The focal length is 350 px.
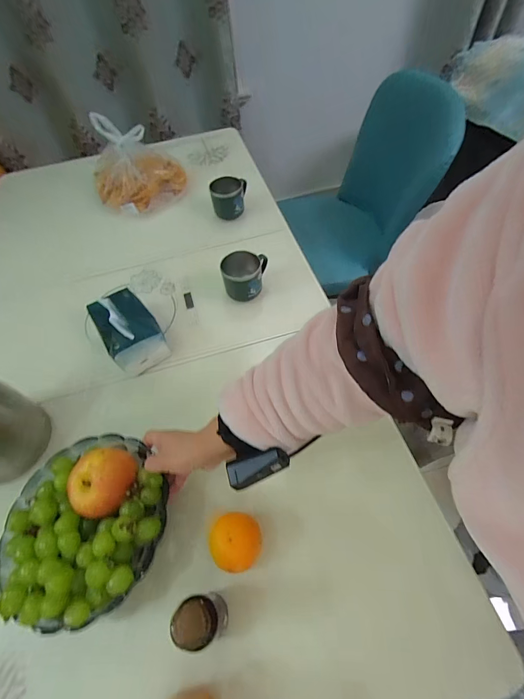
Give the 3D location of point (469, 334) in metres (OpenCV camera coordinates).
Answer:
(0.121, -0.009, 0.202)

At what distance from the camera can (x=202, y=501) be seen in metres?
0.526

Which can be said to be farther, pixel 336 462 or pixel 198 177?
pixel 198 177

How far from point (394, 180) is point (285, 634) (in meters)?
1.307

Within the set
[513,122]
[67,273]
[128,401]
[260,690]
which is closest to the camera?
[260,690]

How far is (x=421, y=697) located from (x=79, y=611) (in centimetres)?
40.4

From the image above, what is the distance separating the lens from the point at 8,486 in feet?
1.828

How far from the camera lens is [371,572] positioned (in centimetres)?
49.4

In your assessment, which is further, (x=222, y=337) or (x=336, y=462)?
(x=222, y=337)

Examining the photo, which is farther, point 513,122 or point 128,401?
point 513,122

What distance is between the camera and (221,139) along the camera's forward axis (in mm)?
1114

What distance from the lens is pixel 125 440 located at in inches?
20.56

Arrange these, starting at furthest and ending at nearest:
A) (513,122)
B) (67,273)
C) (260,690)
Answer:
(513,122) → (67,273) → (260,690)

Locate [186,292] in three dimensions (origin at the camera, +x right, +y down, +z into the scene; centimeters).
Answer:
(-16.4, -12.3, 75.1)

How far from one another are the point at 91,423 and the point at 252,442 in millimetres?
408

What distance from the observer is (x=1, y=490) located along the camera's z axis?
0.551 m

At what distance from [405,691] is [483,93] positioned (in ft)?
4.606

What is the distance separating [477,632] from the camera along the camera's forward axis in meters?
0.433

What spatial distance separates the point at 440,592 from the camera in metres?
0.467

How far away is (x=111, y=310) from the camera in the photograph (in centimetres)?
62.4

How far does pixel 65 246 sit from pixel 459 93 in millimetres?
1187

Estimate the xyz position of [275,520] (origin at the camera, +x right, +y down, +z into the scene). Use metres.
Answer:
(0.021, 0.262, 0.530)

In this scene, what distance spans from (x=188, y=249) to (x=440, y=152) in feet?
3.017
